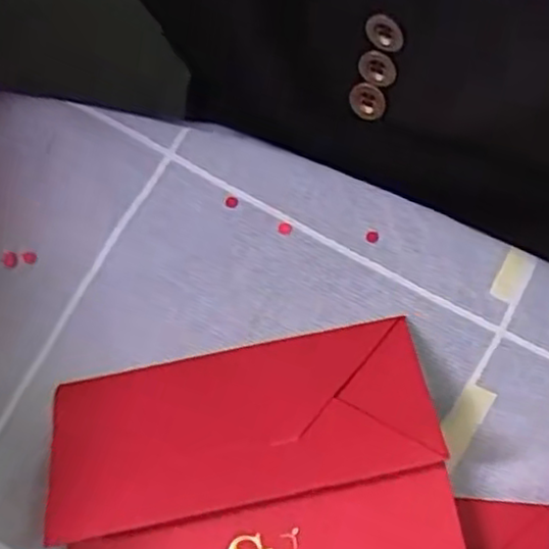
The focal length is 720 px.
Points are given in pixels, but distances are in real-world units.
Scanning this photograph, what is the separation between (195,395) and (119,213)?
85 millimetres

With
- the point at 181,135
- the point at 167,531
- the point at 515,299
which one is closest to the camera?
the point at 167,531

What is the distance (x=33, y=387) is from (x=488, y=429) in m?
0.180

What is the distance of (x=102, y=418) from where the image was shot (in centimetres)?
27.3

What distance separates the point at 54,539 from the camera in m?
0.242

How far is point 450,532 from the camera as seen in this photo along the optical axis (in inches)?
9.49

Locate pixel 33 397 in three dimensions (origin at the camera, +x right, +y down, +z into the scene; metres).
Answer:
(-0.095, 0.049, 0.293)

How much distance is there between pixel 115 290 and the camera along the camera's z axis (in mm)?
301

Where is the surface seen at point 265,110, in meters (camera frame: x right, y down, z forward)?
(-0.003, -0.065, 0.302)

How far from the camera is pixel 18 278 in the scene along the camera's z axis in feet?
1.013

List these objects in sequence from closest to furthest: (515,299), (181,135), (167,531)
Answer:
(167,531)
(515,299)
(181,135)

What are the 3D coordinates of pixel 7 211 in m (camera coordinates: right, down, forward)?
(-0.109, -0.025, 0.316)

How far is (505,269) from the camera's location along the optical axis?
0.946 ft

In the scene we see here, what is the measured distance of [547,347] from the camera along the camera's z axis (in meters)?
0.278

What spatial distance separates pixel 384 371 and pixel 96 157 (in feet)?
0.494

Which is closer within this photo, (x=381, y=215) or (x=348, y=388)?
(x=348, y=388)

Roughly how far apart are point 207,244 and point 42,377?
0.276 ft

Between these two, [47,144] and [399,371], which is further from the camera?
[47,144]

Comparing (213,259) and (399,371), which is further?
(213,259)

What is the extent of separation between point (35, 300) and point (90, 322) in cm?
2.5

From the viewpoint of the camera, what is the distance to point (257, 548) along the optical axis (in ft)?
0.820

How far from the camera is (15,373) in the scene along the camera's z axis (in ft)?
0.967

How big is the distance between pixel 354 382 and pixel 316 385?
0.56 inches
